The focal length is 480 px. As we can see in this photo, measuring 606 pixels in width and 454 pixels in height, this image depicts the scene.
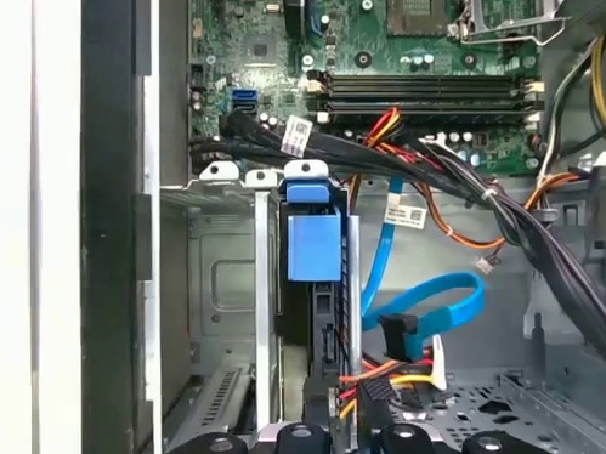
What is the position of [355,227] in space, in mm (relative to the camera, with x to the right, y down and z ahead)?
(22, 0, 203)

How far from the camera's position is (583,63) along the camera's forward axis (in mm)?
325

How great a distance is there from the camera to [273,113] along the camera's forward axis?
33.2 centimetres

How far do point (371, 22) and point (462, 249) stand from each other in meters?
0.174

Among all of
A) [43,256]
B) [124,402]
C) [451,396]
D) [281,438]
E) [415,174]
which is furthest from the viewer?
[43,256]

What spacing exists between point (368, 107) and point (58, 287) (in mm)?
254

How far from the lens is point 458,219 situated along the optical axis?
344mm

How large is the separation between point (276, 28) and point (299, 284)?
213mm

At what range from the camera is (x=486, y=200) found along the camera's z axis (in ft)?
0.880

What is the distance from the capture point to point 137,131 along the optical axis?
176mm

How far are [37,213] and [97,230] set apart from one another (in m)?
0.212

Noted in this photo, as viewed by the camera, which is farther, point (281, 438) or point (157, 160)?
point (157, 160)

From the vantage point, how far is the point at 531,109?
321 mm

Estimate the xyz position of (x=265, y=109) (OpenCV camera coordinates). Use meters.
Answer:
(-0.026, -0.081, 0.332)

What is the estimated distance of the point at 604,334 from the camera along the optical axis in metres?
0.220

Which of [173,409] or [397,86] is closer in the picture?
[173,409]

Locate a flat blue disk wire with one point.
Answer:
(459,310)

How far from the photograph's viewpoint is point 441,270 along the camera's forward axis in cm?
34.9
